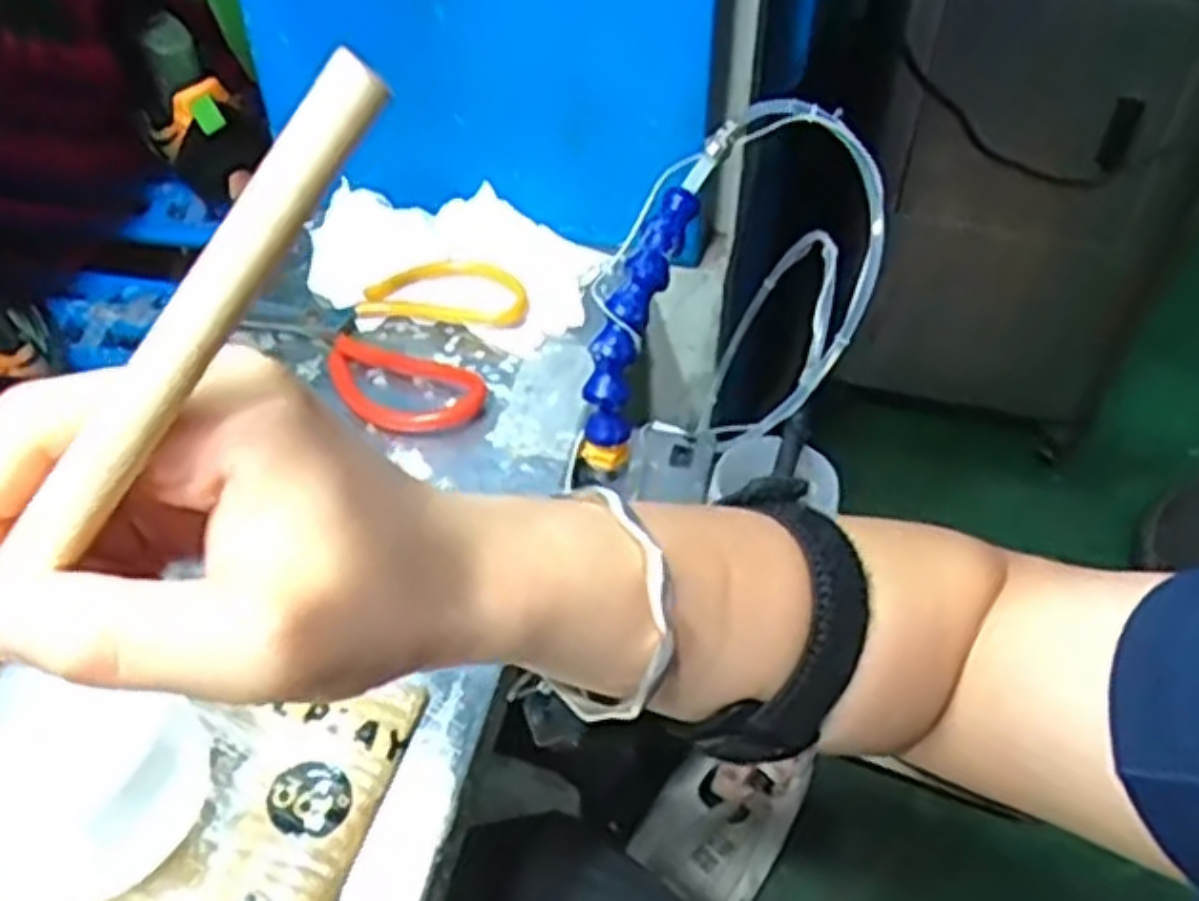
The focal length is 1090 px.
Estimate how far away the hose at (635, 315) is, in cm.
56.2
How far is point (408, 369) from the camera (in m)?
0.613
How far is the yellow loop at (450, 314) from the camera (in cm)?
66.3
